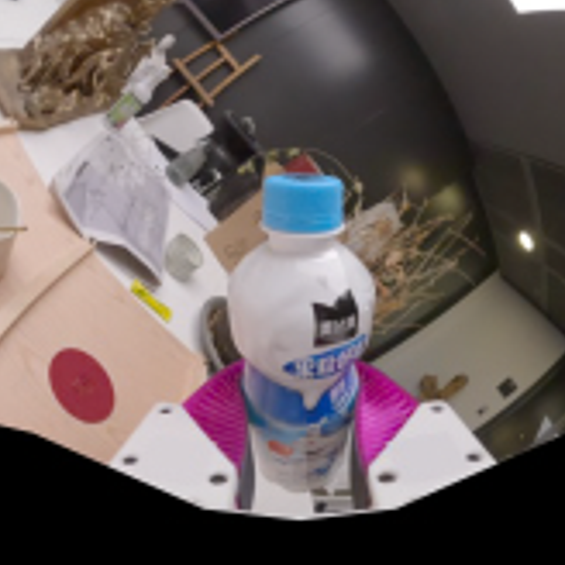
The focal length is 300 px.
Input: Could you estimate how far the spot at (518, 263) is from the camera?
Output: About 2.880 metres.
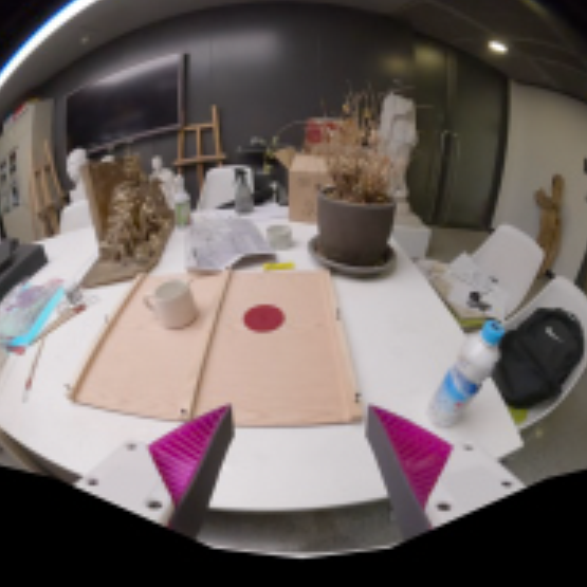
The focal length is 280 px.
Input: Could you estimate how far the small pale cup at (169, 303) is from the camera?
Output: About 0.539 metres.
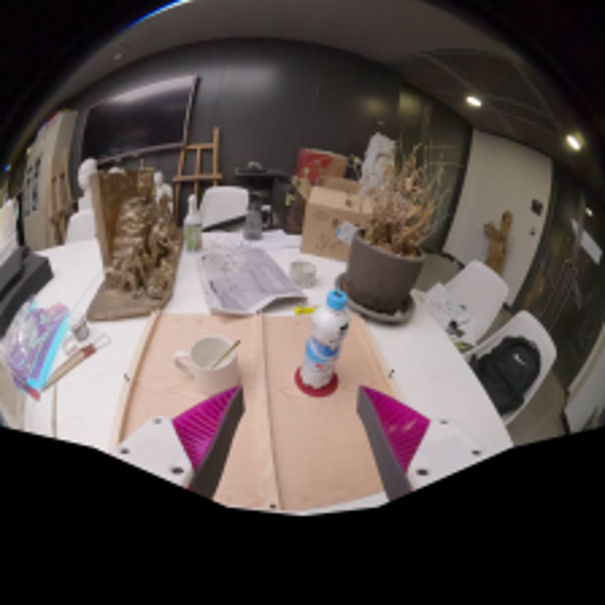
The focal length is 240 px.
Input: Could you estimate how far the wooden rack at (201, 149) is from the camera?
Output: About 1.831 metres.
